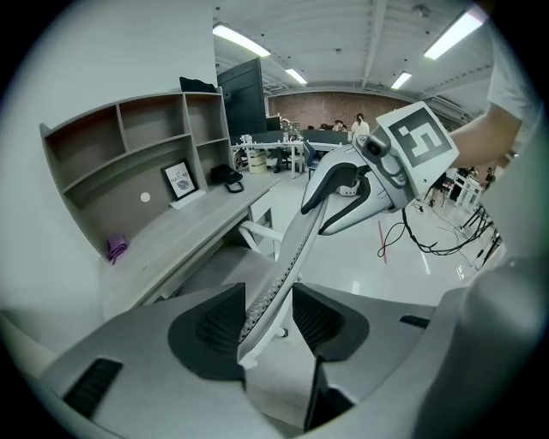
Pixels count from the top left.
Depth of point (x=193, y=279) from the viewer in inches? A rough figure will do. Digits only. 28
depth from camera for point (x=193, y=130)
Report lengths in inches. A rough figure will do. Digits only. 24
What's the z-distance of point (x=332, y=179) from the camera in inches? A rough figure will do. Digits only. 7
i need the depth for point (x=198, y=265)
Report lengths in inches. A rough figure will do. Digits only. 31
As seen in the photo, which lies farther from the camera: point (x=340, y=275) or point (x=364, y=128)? point (x=364, y=128)
